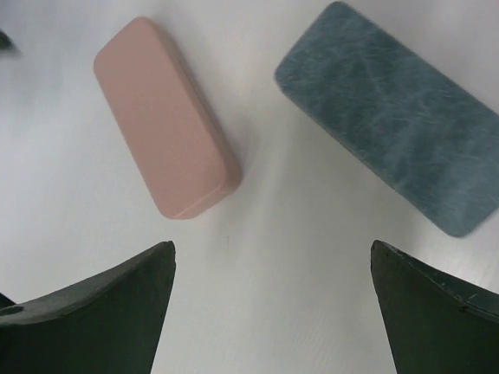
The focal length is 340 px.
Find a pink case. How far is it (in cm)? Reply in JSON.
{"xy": [186, 162], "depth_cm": 25.4}
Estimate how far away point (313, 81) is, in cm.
21.7
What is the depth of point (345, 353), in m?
0.243
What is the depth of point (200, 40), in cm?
28.4
